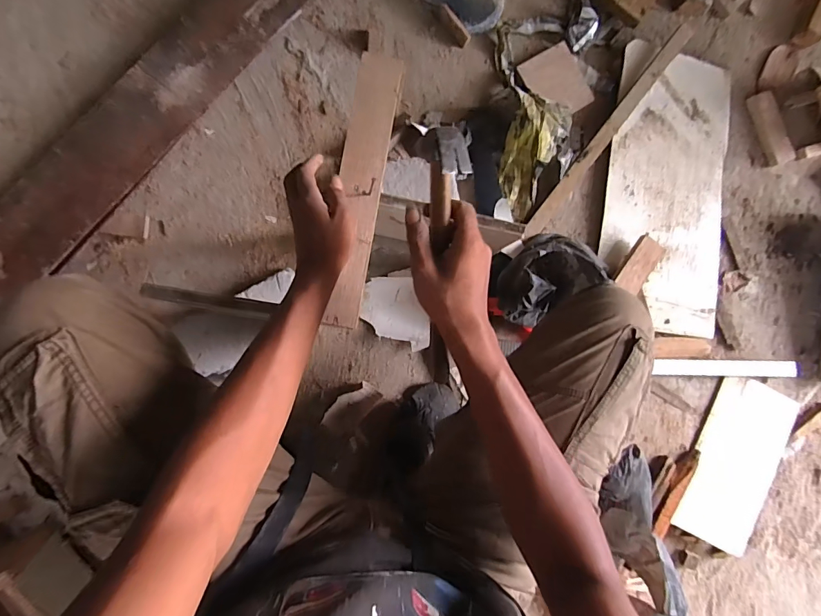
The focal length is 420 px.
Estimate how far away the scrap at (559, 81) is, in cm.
78.7
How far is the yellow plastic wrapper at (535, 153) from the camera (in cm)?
75.1
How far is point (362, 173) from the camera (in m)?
0.496
